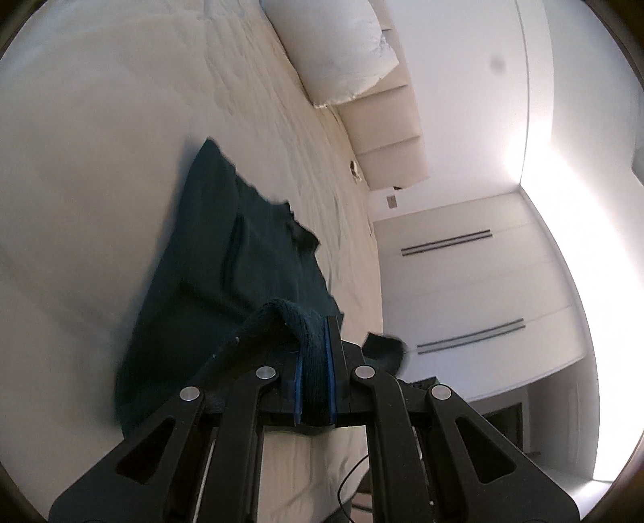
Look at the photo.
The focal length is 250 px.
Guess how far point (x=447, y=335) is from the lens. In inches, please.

approximately 82.3 in

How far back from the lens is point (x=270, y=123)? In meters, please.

approximately 0.507 m

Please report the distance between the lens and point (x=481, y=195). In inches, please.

approximately 99.8 in

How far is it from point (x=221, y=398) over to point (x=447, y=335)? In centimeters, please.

approximately 248.6 cm

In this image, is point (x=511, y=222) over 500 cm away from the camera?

no

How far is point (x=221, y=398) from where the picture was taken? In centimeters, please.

approximately 6.6 cm

